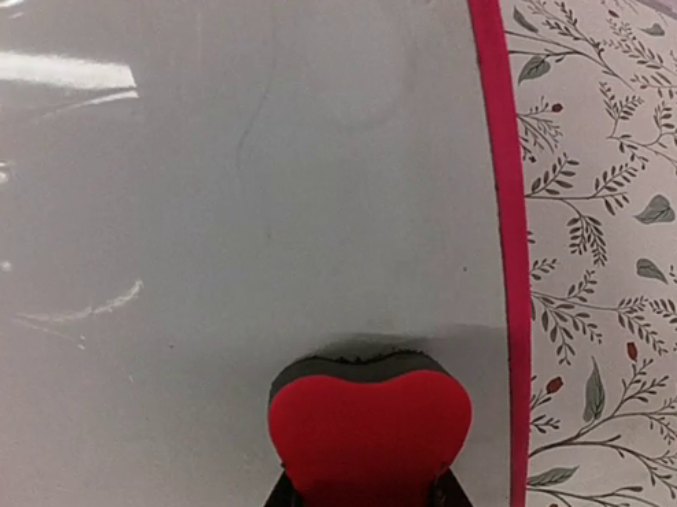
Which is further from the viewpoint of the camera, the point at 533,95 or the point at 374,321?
the point at 533,95

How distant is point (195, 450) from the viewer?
0.101 meters

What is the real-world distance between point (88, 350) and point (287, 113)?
6.1 centimetres

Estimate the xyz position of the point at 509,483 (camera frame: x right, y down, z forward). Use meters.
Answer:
(0.054, 0.074, 0.131)

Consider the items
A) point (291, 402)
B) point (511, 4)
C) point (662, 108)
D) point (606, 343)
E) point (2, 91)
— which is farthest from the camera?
point (511, 4)

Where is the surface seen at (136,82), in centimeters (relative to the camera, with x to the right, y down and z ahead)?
(-3.1, -2.6, 6.3)

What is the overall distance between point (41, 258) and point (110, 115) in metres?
0.029

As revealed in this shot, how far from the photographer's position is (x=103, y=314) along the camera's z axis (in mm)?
81

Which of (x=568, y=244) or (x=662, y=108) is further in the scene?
(x=662, y=108)

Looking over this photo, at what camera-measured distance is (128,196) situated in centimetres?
7.1

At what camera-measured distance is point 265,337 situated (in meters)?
0.091

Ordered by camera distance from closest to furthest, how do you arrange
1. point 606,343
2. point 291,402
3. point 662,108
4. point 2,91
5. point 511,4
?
point 2,91 < point 291,402 < point 606,343 < point 662,108 < point 511,4

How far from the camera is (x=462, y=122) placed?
7.8 centimetres

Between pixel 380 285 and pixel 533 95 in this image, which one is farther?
pixel 533 95

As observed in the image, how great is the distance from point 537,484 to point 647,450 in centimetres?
6.6

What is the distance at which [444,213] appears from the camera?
0.282 feet

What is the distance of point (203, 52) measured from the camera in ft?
0.210

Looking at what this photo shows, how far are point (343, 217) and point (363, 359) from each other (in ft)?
0.106

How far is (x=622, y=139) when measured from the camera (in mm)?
247

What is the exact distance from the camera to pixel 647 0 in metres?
0.292

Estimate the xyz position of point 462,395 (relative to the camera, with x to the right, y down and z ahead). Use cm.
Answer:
(2.3, 2.6, 8.1)

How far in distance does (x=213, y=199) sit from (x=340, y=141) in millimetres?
23

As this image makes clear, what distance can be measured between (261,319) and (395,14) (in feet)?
0.197
